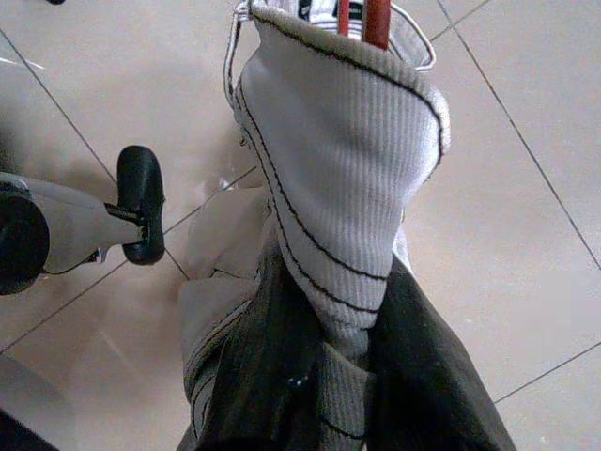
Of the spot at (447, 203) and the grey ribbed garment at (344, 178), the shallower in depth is the grey ribbed garment at (344, 178).
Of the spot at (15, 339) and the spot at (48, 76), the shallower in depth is the spot at (48, 76).
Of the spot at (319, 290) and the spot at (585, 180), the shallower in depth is the spot at (319, 290).
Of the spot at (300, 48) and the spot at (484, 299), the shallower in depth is the spot at (300, 48).
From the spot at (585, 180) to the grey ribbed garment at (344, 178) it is 28.3 inches.
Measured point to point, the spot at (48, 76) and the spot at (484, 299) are 31.8 inches apart.
